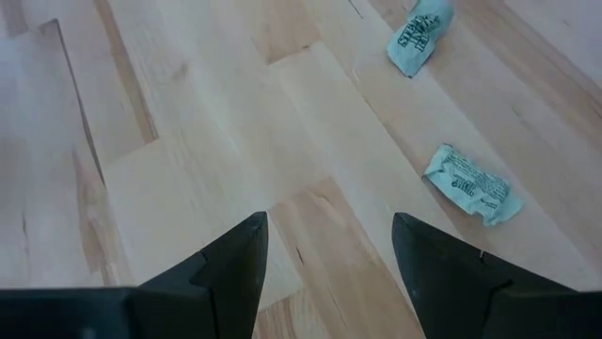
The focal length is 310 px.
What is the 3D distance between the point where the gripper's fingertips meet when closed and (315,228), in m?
0.065

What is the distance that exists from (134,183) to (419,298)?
7.11 inches

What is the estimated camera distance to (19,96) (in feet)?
0.750

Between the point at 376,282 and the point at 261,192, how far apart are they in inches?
3.21

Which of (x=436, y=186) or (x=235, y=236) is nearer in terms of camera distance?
(x=235, y=236)

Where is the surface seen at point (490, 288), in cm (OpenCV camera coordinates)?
(3.6, 2.3, 5.9)

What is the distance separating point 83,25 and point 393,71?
0.819ft

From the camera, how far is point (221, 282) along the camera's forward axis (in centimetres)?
6.2

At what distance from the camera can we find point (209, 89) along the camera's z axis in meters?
0.212

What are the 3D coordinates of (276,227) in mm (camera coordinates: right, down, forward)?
(-16, 31, 176)

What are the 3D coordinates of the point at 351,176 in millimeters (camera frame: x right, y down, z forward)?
(28, 2, 181)

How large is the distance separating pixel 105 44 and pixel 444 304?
283mm

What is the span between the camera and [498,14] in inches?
8.18

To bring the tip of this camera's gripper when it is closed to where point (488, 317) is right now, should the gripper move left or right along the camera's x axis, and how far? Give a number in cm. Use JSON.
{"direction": "right", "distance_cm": 2.6}

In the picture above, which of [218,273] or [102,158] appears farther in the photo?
[102,158]

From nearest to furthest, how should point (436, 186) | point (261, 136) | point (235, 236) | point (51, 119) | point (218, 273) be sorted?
point (218, 273) → point (235, 236) → point (436, 186) → point (261, 136) → point (51, 119)

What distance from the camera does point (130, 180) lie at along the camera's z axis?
0.195 m

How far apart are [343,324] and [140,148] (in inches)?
6.57

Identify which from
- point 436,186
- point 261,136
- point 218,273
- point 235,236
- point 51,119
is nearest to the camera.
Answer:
point 218,273

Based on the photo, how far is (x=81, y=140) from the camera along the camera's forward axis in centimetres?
21.0

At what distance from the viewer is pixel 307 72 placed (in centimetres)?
20.8

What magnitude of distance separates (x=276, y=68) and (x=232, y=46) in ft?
0.130

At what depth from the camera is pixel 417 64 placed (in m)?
0.199

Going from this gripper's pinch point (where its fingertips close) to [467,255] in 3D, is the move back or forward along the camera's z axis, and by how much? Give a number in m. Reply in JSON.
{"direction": "back", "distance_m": 0.038}

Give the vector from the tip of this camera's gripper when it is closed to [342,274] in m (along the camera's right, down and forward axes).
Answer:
(0.011, 0.036, 0.054)

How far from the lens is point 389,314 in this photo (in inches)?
6.09
